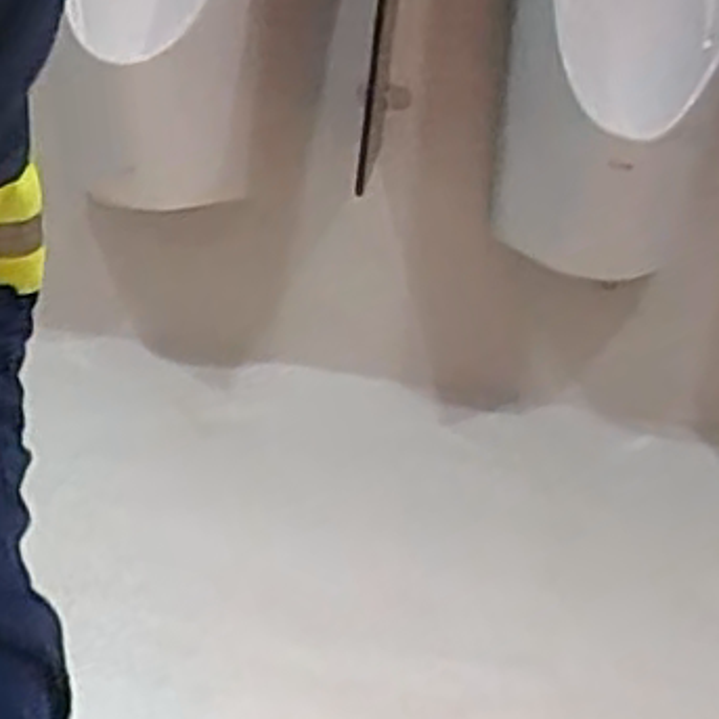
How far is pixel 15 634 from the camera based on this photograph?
1.071 feet

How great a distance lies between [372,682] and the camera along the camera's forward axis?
66.84 inches

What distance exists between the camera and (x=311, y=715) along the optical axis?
1.64 m

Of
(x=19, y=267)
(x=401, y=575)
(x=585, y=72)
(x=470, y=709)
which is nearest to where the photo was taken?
(x=19, y=267)

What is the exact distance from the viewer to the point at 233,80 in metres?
2.11

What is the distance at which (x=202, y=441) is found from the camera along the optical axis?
7.674 ft

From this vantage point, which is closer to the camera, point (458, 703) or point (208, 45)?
point (458, 703)

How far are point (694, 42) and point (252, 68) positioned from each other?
2.404 feet

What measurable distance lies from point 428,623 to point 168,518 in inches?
20.44

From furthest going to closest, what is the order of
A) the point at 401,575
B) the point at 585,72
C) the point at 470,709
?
the point at 401,575, the point at 585,72, the point at 470,709

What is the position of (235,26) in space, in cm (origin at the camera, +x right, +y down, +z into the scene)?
(-21.1, -56.8, 208.4)

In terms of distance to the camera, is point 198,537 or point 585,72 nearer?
point 585,72

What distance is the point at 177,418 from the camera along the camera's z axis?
2.35 metres

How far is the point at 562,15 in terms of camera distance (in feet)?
5.93

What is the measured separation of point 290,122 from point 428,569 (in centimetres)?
80.5

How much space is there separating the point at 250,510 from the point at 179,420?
263 millimetres

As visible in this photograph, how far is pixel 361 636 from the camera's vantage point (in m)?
1.90

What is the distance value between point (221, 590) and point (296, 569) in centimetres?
14.1

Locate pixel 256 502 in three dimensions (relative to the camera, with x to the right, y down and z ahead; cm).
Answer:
(-18.7, 25.9, 223.1)

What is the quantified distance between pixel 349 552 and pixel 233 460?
1.014 ft

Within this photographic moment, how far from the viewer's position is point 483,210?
218.8cm

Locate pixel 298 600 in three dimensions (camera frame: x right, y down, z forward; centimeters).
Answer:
(-10.0, 39.5, 201.6)

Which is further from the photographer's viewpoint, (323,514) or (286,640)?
(323,514)
